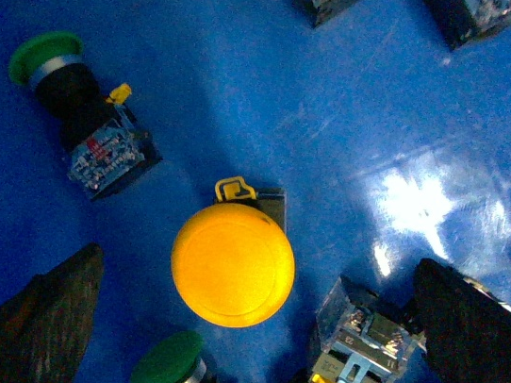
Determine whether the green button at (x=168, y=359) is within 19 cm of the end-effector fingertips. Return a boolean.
true

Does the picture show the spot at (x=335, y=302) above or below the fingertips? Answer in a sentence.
The spot at (x=335, y=302) appears below the fingertips in the picture.

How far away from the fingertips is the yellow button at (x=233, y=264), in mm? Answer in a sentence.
The gap between the jaw tips and the yellow button at (x=233, y=264) is about 9 mm.

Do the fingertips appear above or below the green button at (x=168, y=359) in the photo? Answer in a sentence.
In the photo, the fingertips are above the green button at (x=168, y=359).

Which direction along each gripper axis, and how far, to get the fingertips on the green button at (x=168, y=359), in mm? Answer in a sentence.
The hand-frame displacement from the fingertips to the green button at (x=168, y=359) is 34 mm to the left, 89 mm down and 30 mm forward.

